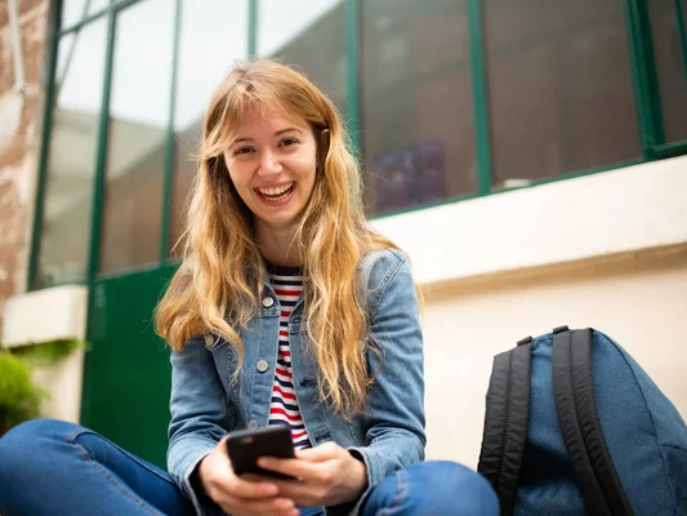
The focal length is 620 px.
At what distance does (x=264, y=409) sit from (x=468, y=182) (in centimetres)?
154

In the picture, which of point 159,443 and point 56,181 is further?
point 56,181

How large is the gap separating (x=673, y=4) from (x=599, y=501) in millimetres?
1787

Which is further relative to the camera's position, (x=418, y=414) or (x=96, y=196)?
(x=96, y=196)

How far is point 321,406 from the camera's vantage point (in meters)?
1.34

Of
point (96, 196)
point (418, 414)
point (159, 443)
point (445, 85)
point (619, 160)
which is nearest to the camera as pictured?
point (418, 414)

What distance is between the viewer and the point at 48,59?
164 inches

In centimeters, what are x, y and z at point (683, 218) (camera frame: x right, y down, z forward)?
(104, -12, 189)

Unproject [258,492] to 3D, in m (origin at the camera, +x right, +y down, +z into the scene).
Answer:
(-0.14, 0.38, 1.01)

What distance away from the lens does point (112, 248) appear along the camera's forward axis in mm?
3713

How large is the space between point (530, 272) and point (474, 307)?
244mm

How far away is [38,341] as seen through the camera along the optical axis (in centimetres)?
360

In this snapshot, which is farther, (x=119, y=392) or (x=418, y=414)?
(x=119, y=392)

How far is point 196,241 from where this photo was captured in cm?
151

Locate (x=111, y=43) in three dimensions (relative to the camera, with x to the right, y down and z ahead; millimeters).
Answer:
(-1468, -1358, 3927)

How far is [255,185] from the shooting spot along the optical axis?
1.42 m

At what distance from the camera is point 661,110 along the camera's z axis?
219 centimetres

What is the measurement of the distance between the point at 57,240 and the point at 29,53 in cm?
134

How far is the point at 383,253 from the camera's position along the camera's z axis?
4.77ft

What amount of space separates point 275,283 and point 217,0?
8.64 feet

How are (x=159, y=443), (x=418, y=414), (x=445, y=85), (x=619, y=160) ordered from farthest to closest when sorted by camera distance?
(x=159, y=443) > (x=445, y=85) > (x=619, y=160) > (x=418, y=414)

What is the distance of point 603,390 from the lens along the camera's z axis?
144cm

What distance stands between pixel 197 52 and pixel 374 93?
50.0 inches
